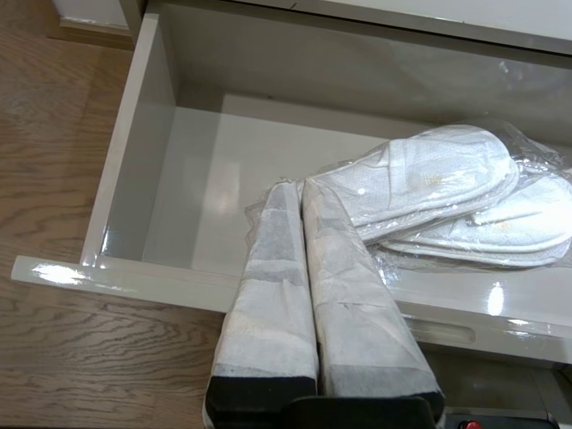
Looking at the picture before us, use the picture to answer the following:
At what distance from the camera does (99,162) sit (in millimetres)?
969

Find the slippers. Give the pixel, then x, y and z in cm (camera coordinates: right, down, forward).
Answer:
(447, 183), at (18.5, -3.5, 50.9)

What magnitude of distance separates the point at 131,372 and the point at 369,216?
2.029ft

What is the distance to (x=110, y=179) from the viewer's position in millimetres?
393

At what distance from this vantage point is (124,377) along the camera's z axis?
840 mm

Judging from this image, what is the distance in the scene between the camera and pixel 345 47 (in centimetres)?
46.4

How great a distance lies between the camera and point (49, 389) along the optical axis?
0.824m

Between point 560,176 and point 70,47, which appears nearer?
point 560,176

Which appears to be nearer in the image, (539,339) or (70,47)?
(539,339)

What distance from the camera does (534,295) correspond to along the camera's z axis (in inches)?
22.20

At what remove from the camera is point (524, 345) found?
0.367 m

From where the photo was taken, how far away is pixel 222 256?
0.538 meters

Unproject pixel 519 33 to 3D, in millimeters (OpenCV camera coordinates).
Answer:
(217, -170, 413)

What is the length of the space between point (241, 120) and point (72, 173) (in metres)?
0.560

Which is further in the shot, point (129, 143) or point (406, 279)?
point (406, 279)

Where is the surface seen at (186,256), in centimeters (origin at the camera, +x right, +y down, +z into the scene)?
(-12.6, 5.3, 53.4)

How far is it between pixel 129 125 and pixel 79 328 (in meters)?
0.617

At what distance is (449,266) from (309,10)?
0.356 metres
